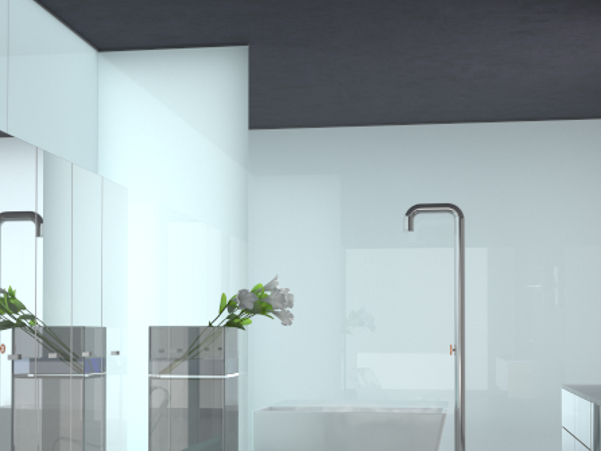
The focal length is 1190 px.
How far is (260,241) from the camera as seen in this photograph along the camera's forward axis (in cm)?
1351

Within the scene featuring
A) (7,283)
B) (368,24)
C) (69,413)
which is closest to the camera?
(7,283)

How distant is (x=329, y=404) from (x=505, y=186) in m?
3.16

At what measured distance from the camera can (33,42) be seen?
8.41 meters

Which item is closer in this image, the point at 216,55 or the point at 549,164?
the point at 216,55

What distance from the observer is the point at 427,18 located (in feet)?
29.8

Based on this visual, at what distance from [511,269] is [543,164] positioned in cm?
119

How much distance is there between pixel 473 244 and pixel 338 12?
4912 mm

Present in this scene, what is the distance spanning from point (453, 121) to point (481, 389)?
9.70ft

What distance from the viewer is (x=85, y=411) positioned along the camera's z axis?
8.10 meters

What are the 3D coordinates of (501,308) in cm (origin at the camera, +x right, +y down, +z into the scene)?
(219, 92, 1310)

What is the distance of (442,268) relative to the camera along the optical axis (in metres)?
13.2

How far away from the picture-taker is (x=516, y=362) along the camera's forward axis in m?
13.0

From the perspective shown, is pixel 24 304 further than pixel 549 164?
No

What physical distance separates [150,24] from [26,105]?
138 centimetres

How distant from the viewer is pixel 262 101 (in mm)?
12141

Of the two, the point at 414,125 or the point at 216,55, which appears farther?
the point at 414,125

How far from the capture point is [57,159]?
7655 mm

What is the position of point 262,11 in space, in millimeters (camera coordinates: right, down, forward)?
(-285, -1555, 8844)

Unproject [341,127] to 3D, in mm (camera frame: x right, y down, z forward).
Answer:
(453, -1092, 13510)

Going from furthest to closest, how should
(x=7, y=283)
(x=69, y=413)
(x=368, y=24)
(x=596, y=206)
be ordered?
(x=596, y=206)
(x=368, y=24)
(x=69, y=413)
(x=7, y=283)

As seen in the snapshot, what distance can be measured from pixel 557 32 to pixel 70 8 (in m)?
3.76

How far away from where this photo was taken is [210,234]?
31.7ft
